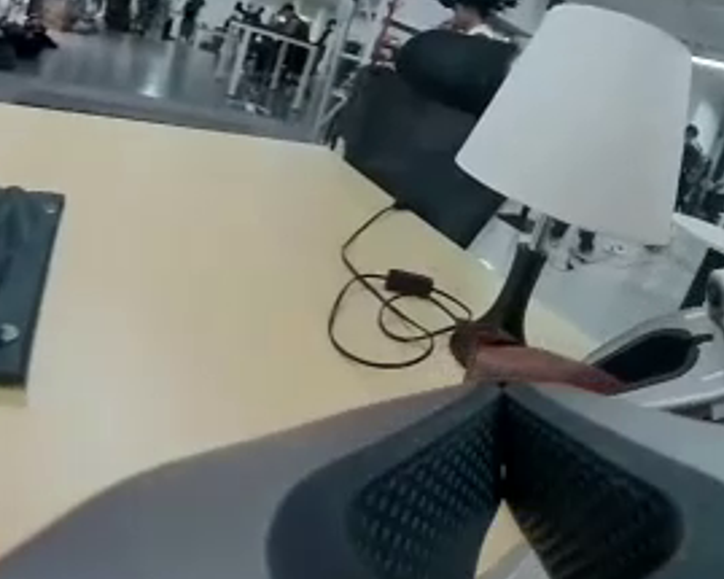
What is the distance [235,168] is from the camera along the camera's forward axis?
78.8 cm

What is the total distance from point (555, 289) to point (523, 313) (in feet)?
7.874

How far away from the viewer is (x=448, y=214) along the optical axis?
820 millimetres

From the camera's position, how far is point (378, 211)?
785 millimetres

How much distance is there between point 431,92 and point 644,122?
2.349 feet

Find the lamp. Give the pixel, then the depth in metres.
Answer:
(580, 127), 0.256 metres

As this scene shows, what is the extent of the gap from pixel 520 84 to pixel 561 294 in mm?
2482

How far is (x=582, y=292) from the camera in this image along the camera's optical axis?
2588 millimetres

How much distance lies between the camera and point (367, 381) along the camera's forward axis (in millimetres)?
388

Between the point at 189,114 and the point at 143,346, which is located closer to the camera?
the point at 143,346

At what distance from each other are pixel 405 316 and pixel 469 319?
90mm

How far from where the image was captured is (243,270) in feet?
1.633

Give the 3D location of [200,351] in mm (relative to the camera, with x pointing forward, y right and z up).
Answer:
(373, -140, -56)

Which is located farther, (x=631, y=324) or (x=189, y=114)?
(x=189, y=114)

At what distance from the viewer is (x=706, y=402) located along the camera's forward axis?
16.9 cm

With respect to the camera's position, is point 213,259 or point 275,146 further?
point 275,146

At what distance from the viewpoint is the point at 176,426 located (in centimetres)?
30.3

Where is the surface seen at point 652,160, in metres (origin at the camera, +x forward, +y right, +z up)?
(0.252, 0.224, 0.094)
